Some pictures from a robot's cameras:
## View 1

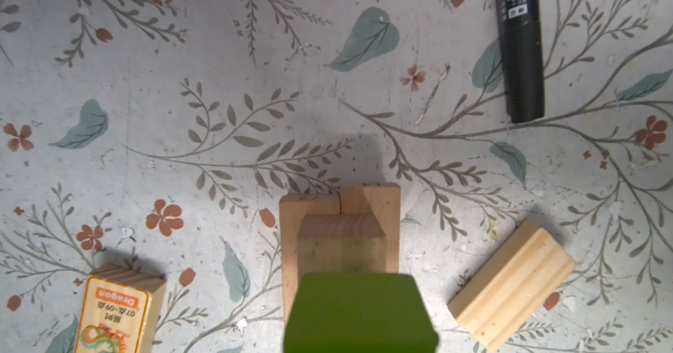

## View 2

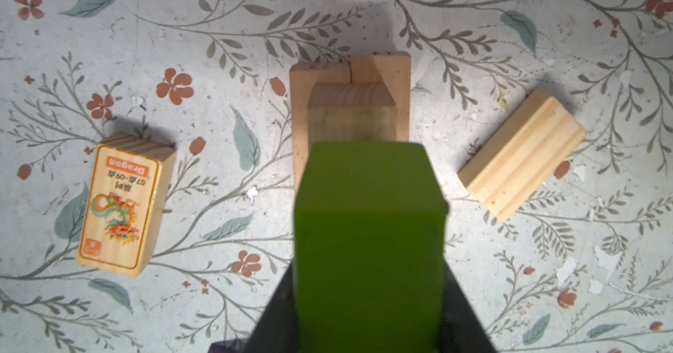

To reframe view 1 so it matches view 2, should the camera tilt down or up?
Down
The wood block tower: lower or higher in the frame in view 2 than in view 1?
Higher
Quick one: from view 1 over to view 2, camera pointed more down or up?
Down
